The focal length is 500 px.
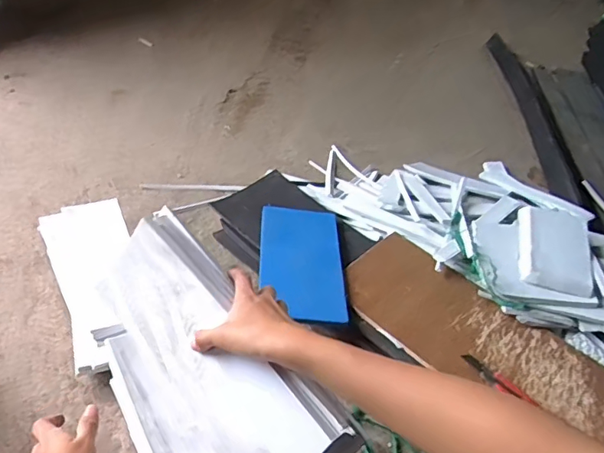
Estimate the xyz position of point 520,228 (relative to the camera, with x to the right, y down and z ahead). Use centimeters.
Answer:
(42.2, 0.4, 98.7)

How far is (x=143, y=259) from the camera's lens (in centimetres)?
50.7

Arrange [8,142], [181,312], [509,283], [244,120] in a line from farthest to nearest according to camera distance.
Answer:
[244,120] > [8,142] > [509,283] > [181,312]

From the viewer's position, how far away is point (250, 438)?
0.449m

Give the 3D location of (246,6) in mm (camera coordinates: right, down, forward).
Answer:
(-253, -1004, 2251)

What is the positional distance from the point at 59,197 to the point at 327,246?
611 millimetres

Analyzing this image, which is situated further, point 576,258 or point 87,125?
point 87,125

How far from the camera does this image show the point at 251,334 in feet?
1.373

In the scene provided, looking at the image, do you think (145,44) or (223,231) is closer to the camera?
(223,231)

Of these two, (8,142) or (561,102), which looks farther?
(561,102)

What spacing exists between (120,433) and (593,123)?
1.664m

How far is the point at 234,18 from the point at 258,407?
199.0 centimetres

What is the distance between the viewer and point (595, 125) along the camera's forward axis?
1646mm

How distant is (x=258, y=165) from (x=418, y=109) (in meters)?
0.736

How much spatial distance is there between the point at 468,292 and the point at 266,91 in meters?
0.932

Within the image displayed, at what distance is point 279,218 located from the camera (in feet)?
3.268

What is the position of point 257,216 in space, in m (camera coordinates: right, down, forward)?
(-0.093, -0.021, 1.024)

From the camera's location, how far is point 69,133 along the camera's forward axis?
4.181ft

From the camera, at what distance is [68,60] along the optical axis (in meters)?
1.571

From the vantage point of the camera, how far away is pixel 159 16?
201.9 cm

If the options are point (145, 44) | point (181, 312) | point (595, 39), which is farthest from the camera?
point (595, 39)

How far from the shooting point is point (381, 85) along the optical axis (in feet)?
6.069

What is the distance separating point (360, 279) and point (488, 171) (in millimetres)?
603
